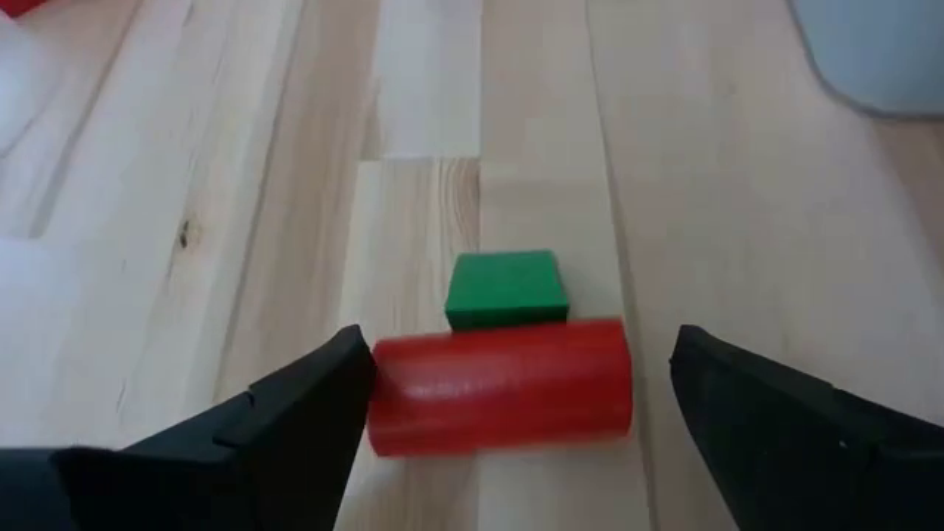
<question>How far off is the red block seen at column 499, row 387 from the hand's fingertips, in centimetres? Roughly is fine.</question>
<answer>The fingertips are 1cm from the red block seen at column 499, row 387.</answer>
